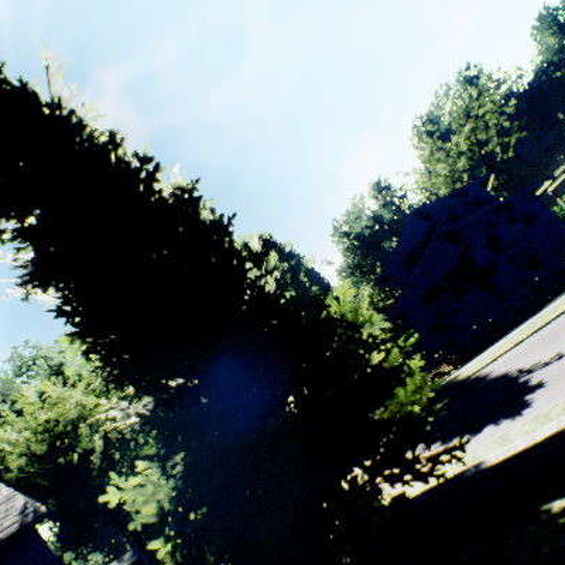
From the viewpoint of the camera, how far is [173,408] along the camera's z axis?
33.3 feet

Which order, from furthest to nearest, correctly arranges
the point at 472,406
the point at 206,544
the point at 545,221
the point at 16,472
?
1. the point at 545,221
2. the point at 16,472
3. the point at 472,406
4. the point at 206,544

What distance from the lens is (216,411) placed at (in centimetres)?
993

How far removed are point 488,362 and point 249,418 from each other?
14.5 m

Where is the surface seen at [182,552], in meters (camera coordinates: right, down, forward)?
(-1.73, 4.71, 7.43)

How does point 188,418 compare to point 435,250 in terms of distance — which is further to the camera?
point 435,250

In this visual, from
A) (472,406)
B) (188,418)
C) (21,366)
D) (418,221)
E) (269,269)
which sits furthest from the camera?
(21,366)

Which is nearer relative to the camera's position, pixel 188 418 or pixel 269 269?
pixel 188 418

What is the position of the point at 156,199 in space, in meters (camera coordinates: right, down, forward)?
(-2.68, -1.69, 9.71)

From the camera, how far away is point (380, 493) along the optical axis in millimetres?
9552

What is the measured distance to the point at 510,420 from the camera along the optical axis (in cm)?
1184

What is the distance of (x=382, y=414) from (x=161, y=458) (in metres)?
4.87

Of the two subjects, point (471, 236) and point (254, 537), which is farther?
point (471, 236)

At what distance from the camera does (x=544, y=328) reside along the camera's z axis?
58.9ft

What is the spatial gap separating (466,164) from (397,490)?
6220cm

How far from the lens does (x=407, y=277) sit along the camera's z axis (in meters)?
38.6

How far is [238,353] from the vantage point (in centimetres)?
813

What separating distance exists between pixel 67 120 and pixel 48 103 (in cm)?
56

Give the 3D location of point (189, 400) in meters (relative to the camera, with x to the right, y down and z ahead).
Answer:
(-2.13, 2.75, 10.15)

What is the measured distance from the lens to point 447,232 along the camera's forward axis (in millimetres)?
28034

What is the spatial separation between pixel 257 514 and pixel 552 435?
5.32 m

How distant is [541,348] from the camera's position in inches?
617

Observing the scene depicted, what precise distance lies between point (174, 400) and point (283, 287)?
332cm
